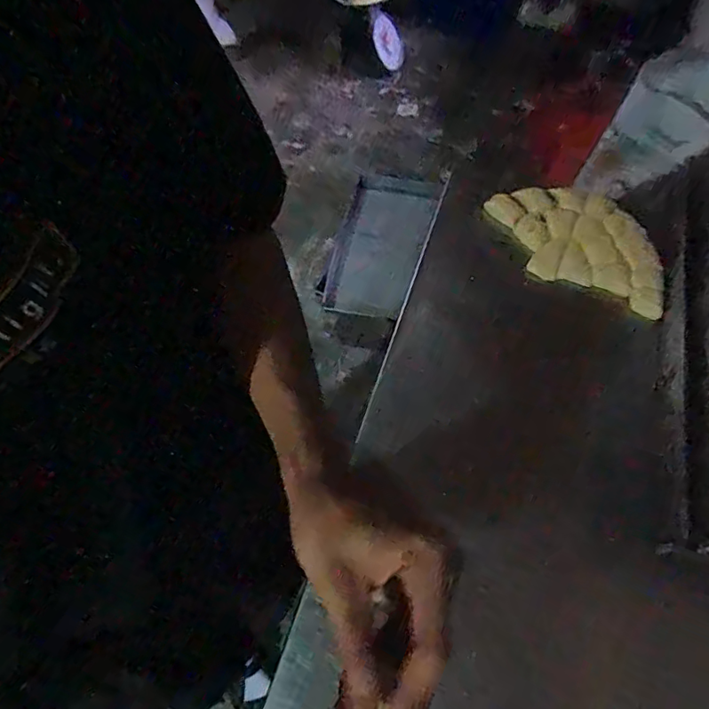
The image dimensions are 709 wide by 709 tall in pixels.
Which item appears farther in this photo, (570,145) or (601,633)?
(570,145)

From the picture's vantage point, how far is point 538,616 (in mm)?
533

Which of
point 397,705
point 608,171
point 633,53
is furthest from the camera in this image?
point 608,171

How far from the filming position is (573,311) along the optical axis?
0.61 metres

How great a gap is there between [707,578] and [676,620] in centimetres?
4.9

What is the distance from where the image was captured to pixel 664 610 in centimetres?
49.0

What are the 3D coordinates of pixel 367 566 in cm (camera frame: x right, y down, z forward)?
(0.7, 10.9, 27.5)

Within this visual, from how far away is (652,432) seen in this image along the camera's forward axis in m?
0.51

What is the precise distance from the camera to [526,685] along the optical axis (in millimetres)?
519

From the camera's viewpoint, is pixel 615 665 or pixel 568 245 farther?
pixel 568 245

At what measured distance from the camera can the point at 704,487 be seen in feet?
1.54

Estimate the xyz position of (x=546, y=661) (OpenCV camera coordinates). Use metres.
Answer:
(0.187, 0.299, 0.522)

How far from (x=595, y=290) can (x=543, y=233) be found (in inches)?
3.51

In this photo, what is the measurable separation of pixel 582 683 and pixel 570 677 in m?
0.01

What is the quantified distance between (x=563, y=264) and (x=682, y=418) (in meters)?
0.21

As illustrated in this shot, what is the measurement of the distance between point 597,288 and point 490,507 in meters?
0.27

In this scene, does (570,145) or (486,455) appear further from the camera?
(570,145)

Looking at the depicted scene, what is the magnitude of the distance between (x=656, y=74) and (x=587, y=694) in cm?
104.2

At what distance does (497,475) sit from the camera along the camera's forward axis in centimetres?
58.3

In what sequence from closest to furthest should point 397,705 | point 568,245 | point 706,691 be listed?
point 397,705
point 706,691
point 568,245

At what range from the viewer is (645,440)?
51.3 cm

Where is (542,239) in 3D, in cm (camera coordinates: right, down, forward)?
(21.7, -13.3, 62.0)

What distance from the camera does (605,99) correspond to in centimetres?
113.2
